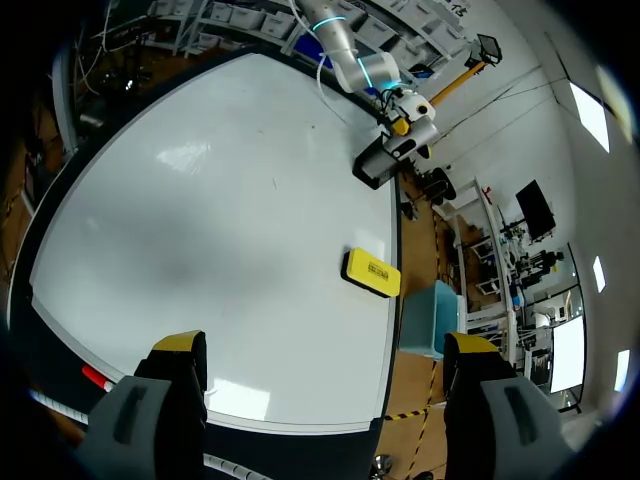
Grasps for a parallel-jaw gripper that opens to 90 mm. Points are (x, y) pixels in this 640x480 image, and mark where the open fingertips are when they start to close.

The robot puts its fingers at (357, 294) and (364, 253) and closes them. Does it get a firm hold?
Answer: Yes

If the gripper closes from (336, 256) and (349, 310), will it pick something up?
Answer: No

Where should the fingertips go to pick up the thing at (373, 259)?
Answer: [[353, 296], [359, 246]]

